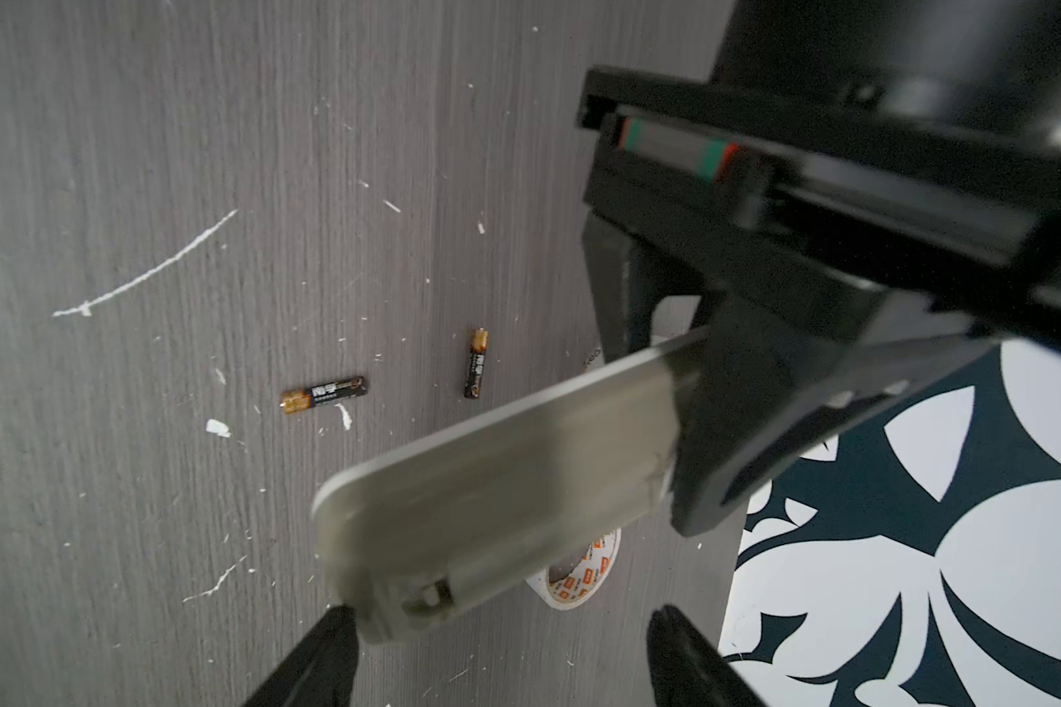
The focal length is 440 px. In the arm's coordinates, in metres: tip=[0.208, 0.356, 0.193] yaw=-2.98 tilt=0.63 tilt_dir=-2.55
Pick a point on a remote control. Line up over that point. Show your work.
Remote control: at (491, 483)
Going straight down, the gripper lands at: (483, 608)
Offset right in the image ≈ 0.000 m
Offset up in the image ≈ 0.030 m
Image right, in the arm's axes = (cos(yaw), sin(yaw)) = (cos(-2.98), sin(-2.98)) = (-0.987, -0.161)
Image up, in the arm's axes = (-sin(yaw), cos(yaw)) = (0.161, -0.987)
Move = offset right × image right + offset up × image up = 0.000 × (-0.987, -0.161) + 0.030 × (0.161, -0.987) = (0.005, -0.030) m
Target = tip + move = (0.208, 0.356) + (0.005, -0.030) = (0.213, 0.326) m
Distance to move = √(0.005² + (-0.030)²) = 0.030 m
Already lined up (within 0.02 m)? 0.030 ≥ 0.02, so no
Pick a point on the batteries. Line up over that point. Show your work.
Batteries: at (324, 394)
Going straight down, the gripper lands at: (483, 608)
Offset right in the image ≈ 0.004 m
Offset up in the image ≈ 0.011 m
Image right, in the arm's axes = (cos(yaw), sin(yaw)) = (cos(-2.98), sin(-2.98)) = (-0.987, -0.161)
Image up, in the arm's axes = (-sin(yaw), cos(yaw)) = (0.161, -0.987)
Move = offset right × image right + offset up × image up = 0.004 × (-0.987, -0.161) + 0.011 × (0.161, -0.987) = (-0.002, -0.012) m
Target = tip + move = (0.208, 0.356) + (-0.002, -0.012) = (0.206, 0.344) m
Distance to move = √((-0.002)² + (-0.012)²) = 0.012 m
Already lined up (within 0.02 m)? 0.012 < 0.02, so yes
